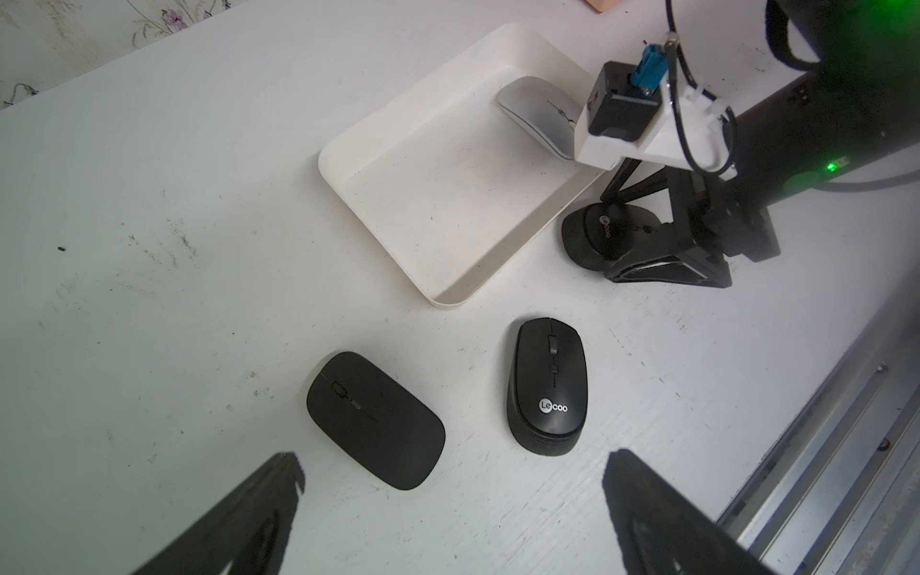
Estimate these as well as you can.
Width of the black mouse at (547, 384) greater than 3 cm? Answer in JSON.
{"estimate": true}
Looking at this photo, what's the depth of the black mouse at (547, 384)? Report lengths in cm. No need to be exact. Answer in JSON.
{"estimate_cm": 24}
